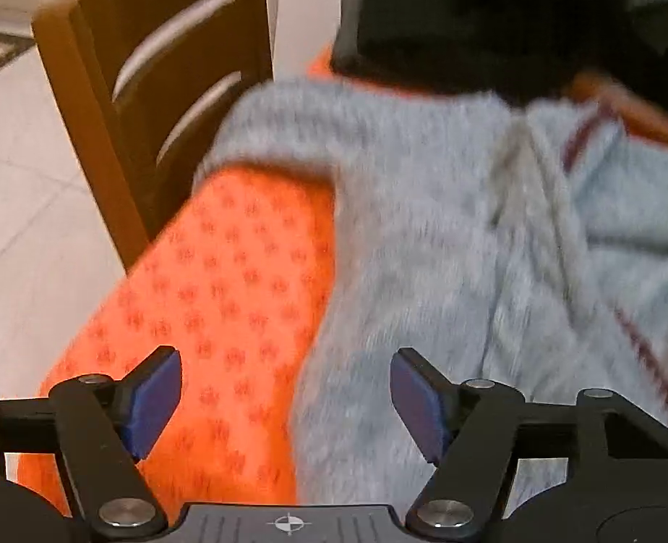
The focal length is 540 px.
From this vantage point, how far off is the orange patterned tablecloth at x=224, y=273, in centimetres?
33.1 centimetres.

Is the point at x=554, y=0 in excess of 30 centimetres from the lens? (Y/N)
Y

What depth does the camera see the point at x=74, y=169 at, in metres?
That's 1.511 metres.

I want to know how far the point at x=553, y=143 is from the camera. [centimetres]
39.7 centimetres or so.

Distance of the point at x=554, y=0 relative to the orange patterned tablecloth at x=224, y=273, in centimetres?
Best guess: 39.3 centimetres.

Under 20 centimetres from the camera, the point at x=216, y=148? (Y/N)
N

